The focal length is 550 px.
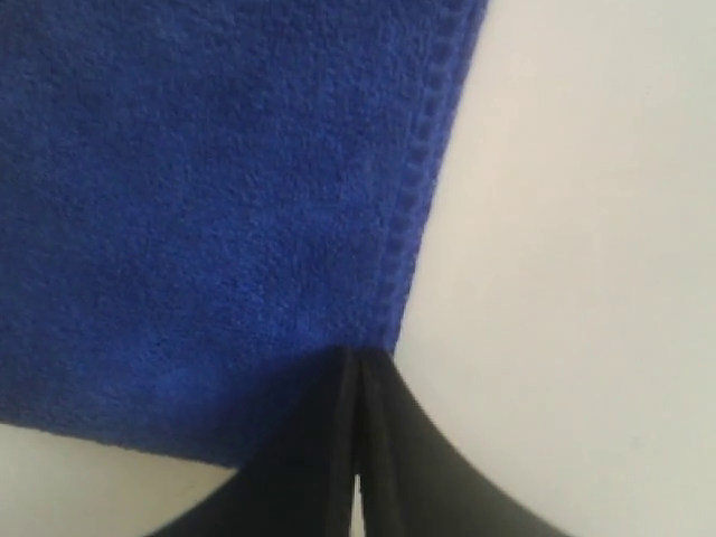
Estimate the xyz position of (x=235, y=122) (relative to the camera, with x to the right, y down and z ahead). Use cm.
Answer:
(-2.5, -2.6, 11.5)

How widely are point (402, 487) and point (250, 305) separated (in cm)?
6.4

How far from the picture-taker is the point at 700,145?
0.401ft

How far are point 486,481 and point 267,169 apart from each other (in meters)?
0.074

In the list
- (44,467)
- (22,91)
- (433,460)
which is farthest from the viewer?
(44,467)

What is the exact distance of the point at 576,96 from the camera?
0.120 metres

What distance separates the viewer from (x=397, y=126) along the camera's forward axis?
0.116 meters

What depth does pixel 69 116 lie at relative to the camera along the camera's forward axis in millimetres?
112

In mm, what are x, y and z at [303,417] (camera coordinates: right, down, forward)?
(-8, 27, 87)

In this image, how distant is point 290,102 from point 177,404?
0.073 m

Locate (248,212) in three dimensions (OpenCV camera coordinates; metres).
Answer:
(-0.023, -0.007, 0.119)

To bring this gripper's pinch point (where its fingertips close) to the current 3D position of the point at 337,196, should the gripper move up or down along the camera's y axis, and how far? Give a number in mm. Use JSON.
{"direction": "up", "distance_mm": 43}

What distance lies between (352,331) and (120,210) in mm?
57

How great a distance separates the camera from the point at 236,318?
12.4 cm

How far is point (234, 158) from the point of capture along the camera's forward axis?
11.6 centimetres

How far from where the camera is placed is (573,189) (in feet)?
0.413

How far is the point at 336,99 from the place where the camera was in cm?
11.4

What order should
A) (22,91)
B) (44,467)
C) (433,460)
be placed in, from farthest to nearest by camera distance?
(44,467)
(22,91)
(433,460)

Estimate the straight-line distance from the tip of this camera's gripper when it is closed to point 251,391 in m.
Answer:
0.025

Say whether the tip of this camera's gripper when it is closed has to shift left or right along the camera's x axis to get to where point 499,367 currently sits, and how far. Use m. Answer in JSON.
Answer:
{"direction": "right", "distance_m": 0.036}

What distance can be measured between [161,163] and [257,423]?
0.205 feet

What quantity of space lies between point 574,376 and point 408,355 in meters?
0.042

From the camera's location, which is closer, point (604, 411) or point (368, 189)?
point (368, 189)

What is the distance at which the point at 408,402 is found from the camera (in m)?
0.093

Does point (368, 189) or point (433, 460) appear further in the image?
point (368, 189)

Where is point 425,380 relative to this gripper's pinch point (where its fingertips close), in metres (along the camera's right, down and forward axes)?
(0.018, 0.002, 0.019)
